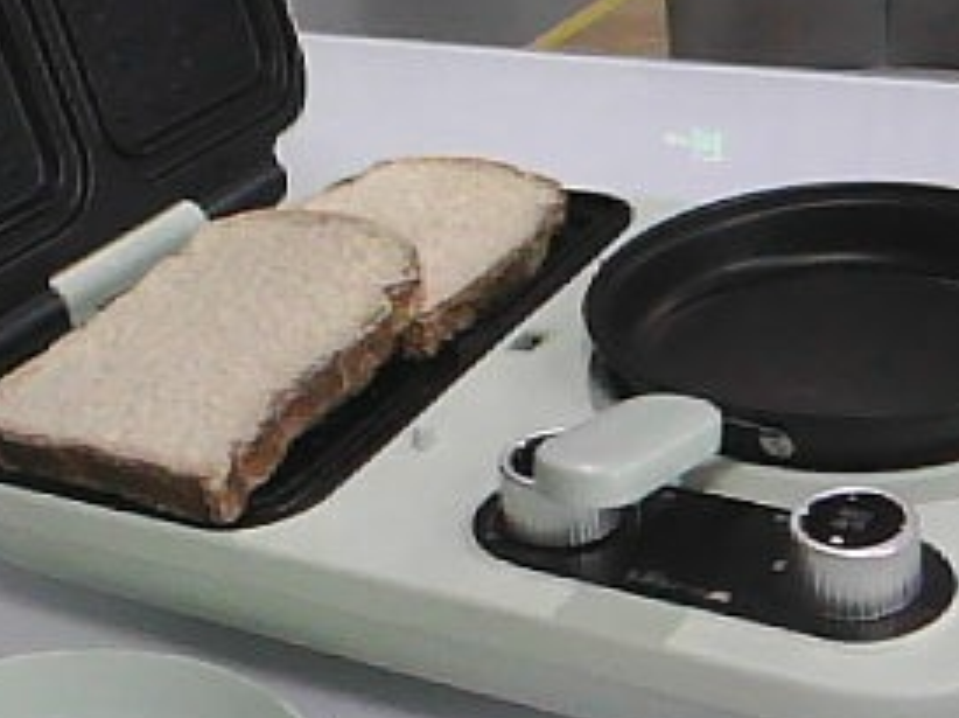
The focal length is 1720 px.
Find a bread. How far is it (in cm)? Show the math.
Pixel: (176, 397)
Endpoints: (68, 484), (401, 239)
Span in pixels = √((401 - 68)² + (484 - 239)²) = 413 px
True span ≈ 13.3 cm
Depth = focal length · true span / span in pixels = 1720 · 13.3 / 413 = 55.4 cm
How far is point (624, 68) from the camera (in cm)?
96.9
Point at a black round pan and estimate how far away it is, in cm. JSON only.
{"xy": [866, 327], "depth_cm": 56.1}
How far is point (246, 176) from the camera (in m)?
0.684
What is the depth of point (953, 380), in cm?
52.6
